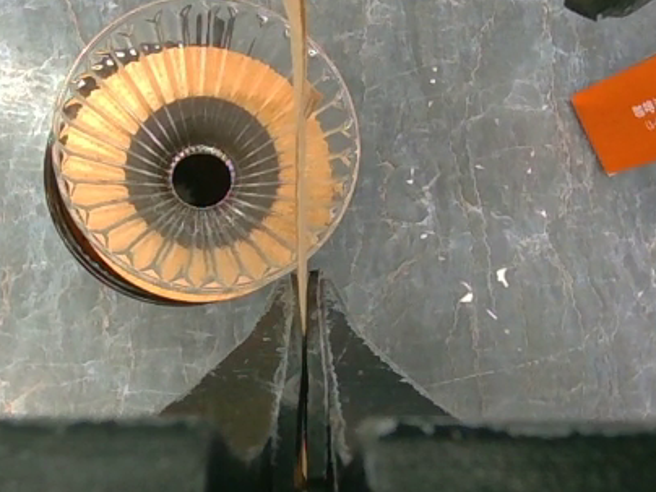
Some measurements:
I want to know how far the surface at <358, 33> is from the surface at <395, 309>. -> 15.6 cm.
Not the pixel distance, the real one: how far is the surface at <138, 400> from the surface at <513, 371>? -> 20.5 cm.
depth of the surface at <358, 33> -> 39.2 cm.
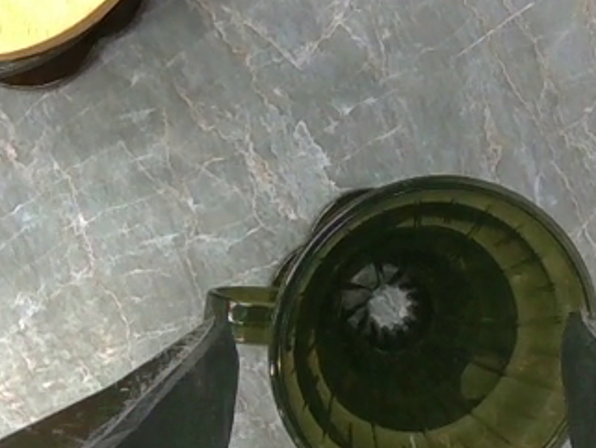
I want to know how far the surface at <485, 136> is from the surface at <455, 415>. -> 11.5 cm.
Not the pixel distance, the real one: how far is the surface at <26, 90> from the surface at <188, 82>? -> 5.7 cm.
depth of the surface at <455, 415> -> 27.8 cm.
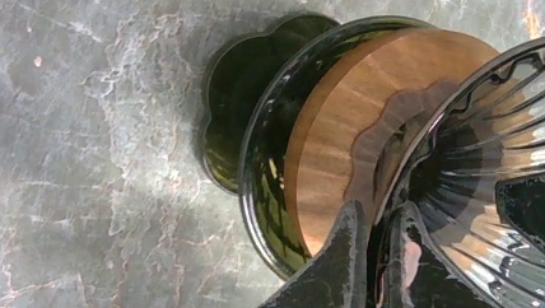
I want to know how far the surface at <348, 141> is from the surface at <308, 74>. -> 3.5 cm.
Not the pixel distance, the real one: how far is the surface at <543, 203> from the surface at <408, 270>? -> 9.6 cm.
depth of the surface at <1, 175> -> 23.4 cm.
